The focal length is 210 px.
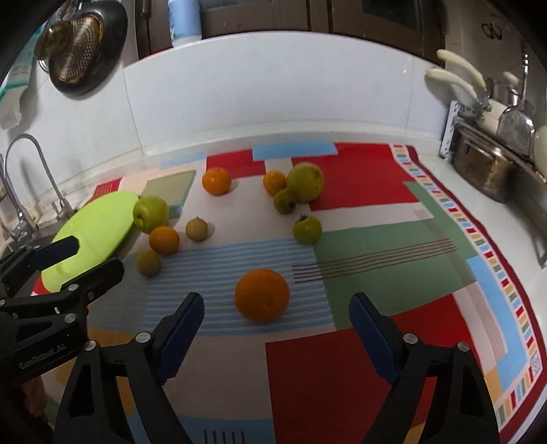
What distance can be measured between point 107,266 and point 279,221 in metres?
0.184

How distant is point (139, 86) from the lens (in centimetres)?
25.9

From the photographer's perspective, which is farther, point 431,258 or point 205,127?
point 205,127

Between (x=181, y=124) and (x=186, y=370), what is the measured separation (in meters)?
0.397

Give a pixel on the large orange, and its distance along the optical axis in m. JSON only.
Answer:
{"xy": [262, 294], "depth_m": 0.139}

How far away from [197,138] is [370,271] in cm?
37.3

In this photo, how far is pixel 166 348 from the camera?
63mm

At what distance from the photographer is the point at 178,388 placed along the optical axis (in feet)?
0.373

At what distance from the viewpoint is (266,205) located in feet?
0.880

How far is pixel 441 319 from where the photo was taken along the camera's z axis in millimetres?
138

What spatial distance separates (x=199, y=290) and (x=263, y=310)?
74 mm

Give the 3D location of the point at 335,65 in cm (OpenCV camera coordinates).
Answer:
(11.0, -31.5, 28.5)

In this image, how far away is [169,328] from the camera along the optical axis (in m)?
0.073

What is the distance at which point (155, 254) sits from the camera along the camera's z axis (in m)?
0.192

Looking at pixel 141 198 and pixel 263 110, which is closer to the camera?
pixel 141 198

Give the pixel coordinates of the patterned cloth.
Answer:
(366, 364)

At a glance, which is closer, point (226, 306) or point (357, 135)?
point (226, 306)

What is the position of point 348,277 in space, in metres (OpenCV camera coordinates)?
(0.066, 0.039, 0.183)

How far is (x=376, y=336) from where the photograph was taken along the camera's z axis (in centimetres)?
7.4
